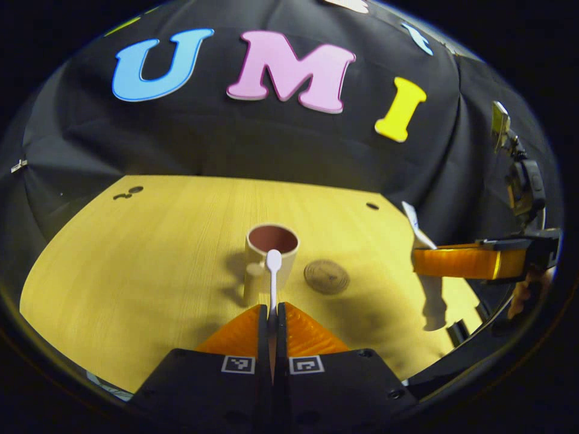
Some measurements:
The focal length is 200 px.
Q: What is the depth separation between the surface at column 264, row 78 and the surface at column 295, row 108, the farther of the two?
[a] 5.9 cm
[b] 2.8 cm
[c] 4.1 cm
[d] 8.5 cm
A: d
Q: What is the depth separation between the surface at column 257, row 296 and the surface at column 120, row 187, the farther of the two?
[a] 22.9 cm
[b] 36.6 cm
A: a
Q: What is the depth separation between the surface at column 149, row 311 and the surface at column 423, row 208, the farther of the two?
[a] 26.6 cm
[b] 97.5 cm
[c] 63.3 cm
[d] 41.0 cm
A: c
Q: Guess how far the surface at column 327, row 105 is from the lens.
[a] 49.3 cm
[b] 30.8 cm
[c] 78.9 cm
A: a
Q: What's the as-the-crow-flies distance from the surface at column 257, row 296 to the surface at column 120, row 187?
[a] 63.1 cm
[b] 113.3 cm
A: a
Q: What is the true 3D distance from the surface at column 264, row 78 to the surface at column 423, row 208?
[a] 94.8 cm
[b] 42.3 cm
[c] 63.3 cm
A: a
